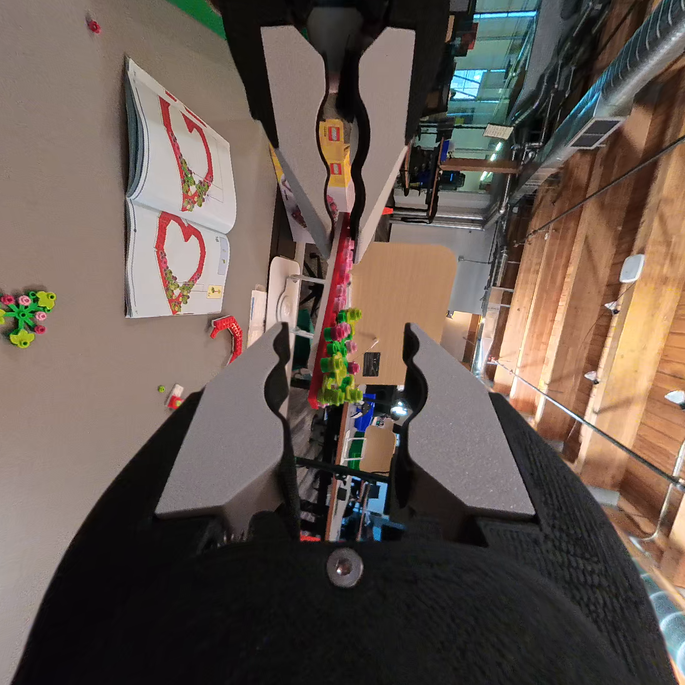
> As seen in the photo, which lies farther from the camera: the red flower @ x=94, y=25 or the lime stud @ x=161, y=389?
The lime stud
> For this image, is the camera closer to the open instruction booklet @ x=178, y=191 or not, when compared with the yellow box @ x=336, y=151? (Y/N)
Y
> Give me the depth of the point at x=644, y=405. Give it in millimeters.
2970 millimeters
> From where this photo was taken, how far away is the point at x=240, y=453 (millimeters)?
74 millimeters
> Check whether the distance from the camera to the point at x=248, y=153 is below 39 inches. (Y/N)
Y
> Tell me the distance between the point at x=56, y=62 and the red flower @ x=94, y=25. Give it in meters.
0.052 meters
